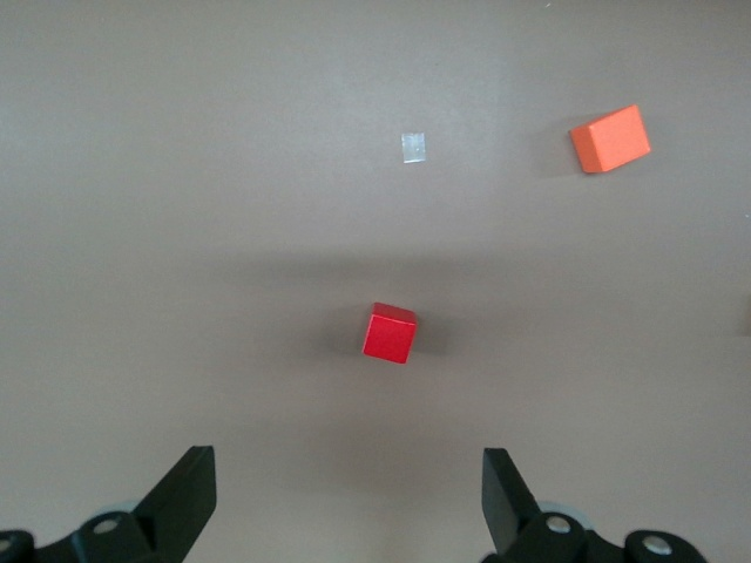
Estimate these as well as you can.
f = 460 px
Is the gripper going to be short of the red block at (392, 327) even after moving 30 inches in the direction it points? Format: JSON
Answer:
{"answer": false}
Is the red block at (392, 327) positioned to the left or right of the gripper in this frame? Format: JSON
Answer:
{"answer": "right"}
